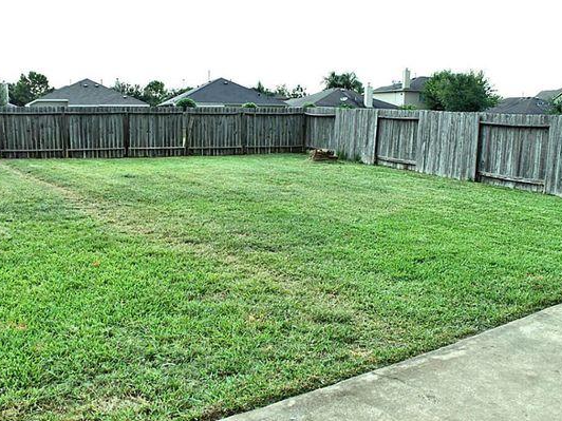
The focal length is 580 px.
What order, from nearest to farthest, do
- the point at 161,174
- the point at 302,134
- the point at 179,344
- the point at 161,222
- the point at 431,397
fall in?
the point at 431,397, the point at 179,344, the point at 161,222, the point at 161,174, the point at 302,134

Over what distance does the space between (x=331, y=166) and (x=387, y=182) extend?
2.97 m

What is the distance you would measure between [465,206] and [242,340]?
604 cm

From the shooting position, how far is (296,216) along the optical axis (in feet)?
24.5

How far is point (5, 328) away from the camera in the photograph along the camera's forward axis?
360cm

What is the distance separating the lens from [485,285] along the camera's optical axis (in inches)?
188

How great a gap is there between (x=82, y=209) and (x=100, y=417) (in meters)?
5.50

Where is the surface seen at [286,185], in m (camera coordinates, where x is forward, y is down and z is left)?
(10.51, -0.46, -0.10)

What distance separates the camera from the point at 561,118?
404 inches

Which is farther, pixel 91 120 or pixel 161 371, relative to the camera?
pixel 91 120

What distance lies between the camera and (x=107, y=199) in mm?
8523

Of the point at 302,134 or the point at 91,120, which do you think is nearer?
the point at 91,120

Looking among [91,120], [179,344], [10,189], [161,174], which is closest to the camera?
[179,344]

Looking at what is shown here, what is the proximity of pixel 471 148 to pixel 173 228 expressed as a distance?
7.72 metres

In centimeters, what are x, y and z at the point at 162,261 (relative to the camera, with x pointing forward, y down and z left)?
(527, 46, 109)

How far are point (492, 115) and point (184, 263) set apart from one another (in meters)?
8.61

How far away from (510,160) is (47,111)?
11418mm

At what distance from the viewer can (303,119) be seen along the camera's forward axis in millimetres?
18348

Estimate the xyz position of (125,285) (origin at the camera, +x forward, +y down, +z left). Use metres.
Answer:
(4.52, 0.59, 1.23)

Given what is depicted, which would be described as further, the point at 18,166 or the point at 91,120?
the point at 91,120

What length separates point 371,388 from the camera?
9.83 ft

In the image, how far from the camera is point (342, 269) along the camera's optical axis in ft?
17.0

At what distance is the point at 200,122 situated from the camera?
16.9 m
